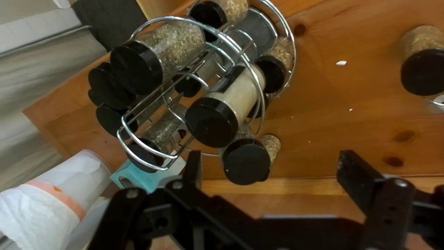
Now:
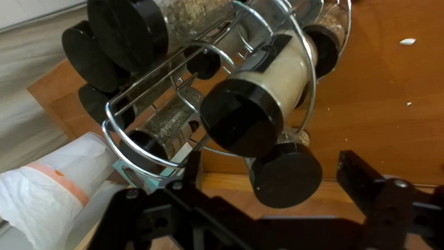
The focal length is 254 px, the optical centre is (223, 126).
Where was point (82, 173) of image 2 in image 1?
[79, 188]
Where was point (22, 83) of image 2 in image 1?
[16, 106]
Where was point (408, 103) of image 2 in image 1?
[350, 109]
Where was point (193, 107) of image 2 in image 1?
[181, 119]
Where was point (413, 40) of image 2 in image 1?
[345, 62]
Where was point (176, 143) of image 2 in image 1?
[168, 146]
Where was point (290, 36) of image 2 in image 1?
[244, 67]
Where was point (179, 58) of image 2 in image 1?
[169, 83]
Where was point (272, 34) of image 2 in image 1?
[233, 64]
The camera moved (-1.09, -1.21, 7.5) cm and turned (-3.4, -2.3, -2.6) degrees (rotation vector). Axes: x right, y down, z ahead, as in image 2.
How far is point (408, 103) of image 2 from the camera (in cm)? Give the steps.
Same point in image 1: (350, 109)
Lens distortion: small
Without the rotation = (350, 109) rotated by (3.4, 2.3, 2.6) degrees = (365, 99)
Disparity in x = 365 - 408 = -43 px
Pixels from centre = 365 - 223 = 142 px
Depth = (focal length * move right - pixels from centre * move ahead) / disparity = (254 * (-1.09) - 142 * 7.5) / (-43) = (-276.86 - 1065) / (-43) = -1341.86 / (-43) = 31.2 cm
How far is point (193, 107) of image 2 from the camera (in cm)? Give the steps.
Same point in image 1: (181, 119)
Lens distortion: small
Without the rotation = (181, 119) rotated by (3.4, 2.3, 2.6) degrees = (192, 102)
Disparity in y = 102 - 107 = -5 px, too small to triangulate
Depth: about 23.7 cm
